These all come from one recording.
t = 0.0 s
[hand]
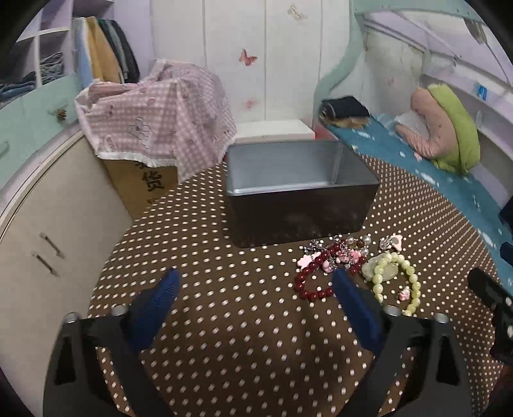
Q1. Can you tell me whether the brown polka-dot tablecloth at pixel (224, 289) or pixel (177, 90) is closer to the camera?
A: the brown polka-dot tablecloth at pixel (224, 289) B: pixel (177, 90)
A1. A

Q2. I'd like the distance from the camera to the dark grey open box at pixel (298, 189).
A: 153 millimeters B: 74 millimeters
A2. A

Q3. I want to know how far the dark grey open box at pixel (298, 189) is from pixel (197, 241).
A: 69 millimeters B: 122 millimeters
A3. B

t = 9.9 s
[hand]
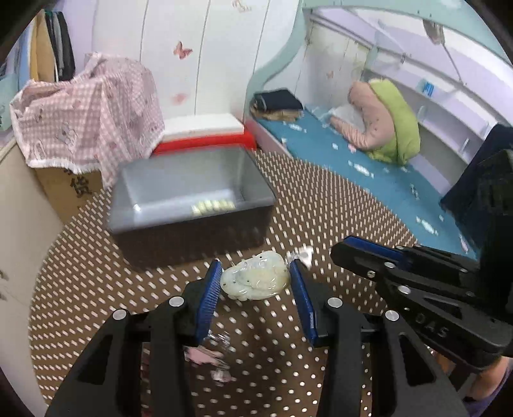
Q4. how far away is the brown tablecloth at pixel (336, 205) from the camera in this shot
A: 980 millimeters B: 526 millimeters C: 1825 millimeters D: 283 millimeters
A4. D

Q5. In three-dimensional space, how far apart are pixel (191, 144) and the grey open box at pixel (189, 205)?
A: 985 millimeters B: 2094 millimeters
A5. A

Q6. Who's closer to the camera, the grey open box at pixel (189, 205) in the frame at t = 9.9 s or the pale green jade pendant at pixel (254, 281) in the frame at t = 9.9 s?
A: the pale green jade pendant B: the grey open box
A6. A

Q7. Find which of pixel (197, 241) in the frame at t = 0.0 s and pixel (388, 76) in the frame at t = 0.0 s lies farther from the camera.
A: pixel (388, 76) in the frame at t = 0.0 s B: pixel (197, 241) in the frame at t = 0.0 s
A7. A

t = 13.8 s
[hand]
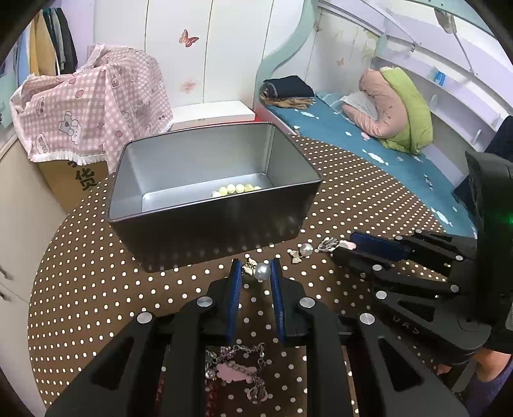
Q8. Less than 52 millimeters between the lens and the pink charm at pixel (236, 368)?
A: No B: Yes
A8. A

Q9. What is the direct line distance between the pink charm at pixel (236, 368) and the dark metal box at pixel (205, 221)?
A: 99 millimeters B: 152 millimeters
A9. A

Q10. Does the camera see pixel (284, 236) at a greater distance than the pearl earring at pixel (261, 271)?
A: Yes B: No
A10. A

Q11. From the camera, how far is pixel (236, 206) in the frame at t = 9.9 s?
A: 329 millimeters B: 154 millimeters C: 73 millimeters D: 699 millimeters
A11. B

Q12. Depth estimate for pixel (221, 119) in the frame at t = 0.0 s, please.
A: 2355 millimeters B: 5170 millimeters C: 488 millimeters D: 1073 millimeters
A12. D

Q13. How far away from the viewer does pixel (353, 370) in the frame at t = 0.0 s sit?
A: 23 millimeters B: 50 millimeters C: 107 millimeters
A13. C

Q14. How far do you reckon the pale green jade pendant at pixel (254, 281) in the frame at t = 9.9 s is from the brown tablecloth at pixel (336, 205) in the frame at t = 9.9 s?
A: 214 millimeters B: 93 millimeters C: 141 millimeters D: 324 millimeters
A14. A

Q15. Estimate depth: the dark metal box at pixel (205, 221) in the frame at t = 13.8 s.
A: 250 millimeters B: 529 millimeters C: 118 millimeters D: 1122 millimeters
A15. C

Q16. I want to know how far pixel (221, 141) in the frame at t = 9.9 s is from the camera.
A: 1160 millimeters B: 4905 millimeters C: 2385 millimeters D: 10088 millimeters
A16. A

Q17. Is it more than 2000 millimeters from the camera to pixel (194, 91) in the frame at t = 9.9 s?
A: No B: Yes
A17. A

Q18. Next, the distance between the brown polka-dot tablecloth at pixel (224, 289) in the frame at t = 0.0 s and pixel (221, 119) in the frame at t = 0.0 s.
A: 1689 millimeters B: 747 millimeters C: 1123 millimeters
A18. C

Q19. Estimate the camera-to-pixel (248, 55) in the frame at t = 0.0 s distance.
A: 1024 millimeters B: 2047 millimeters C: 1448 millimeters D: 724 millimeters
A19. A

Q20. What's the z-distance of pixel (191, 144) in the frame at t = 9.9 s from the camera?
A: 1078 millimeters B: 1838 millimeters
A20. A

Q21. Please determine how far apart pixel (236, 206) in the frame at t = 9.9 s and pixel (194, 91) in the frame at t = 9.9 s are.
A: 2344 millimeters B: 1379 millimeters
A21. B

